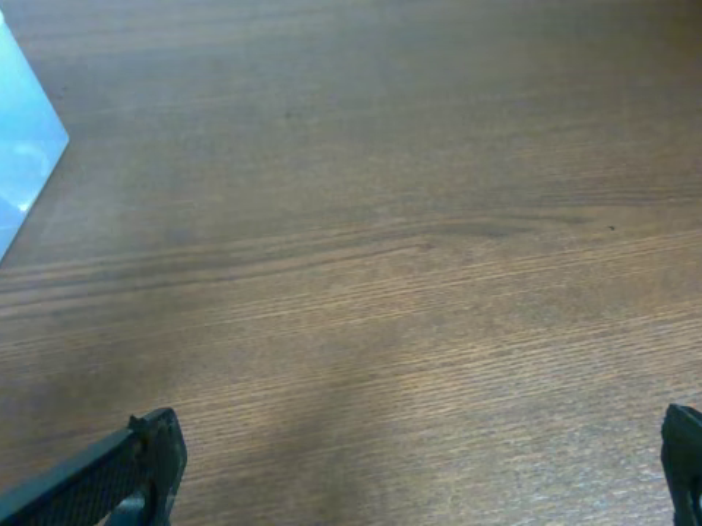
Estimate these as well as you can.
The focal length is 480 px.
Q: Left or right: where is the container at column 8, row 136 relative to the jaws?
1. left 2. right
A: 1. left
Q: In gripper-forward terms, how far away is the container from the tips?
1. 32.2 cm 2. 19.6 cm
A: 2. 19.6 cm
Q: vertical distance from gripper axis to the container (end-effector frame)?
1. up 2.5 cm 2. down 2.5 cm
A: 1. up 2.5 cm
